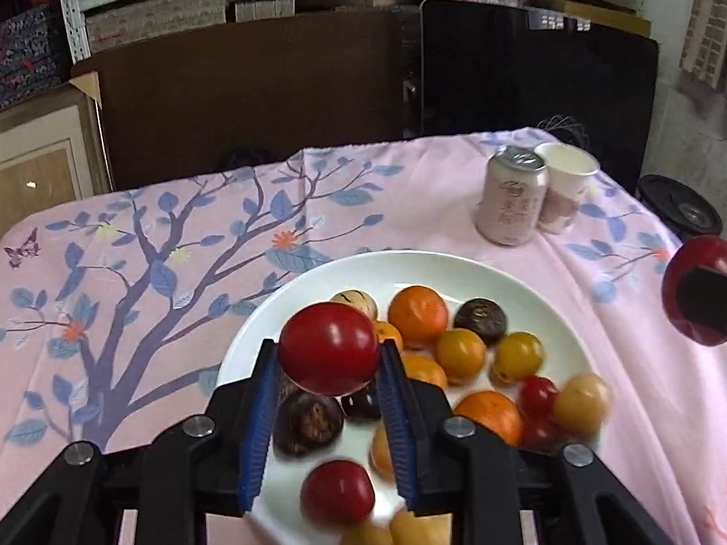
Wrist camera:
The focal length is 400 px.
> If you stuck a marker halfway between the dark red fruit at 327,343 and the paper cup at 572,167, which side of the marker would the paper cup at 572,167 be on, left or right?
right
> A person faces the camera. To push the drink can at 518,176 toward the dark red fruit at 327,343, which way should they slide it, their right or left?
right
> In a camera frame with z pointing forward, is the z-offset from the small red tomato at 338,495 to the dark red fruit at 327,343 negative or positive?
negative
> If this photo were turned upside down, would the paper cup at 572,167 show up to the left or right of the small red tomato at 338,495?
left
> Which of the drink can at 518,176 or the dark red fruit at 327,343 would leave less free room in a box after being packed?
the drink can
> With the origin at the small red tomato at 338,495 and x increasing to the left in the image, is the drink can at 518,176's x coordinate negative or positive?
negative
